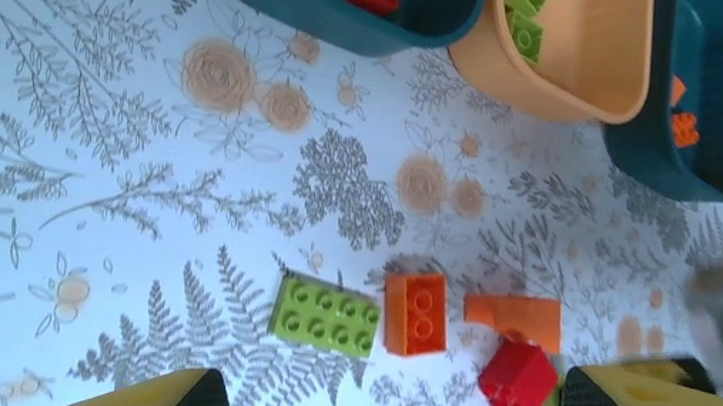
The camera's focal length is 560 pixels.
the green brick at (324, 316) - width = 3.4 cm.
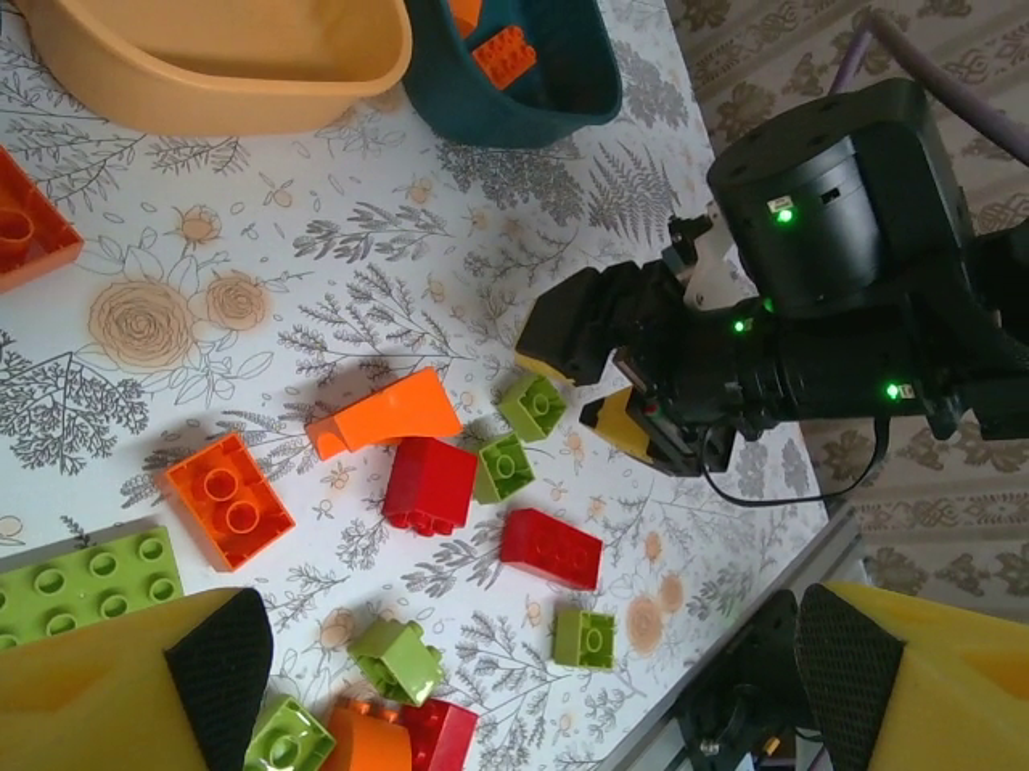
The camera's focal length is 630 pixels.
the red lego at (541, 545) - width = 3.5 cm.
